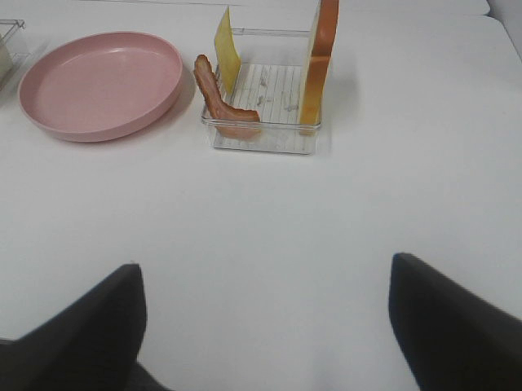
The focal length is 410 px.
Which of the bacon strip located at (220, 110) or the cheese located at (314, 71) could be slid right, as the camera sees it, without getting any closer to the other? the cheese
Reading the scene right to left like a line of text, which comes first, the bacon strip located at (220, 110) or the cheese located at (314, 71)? the cheese
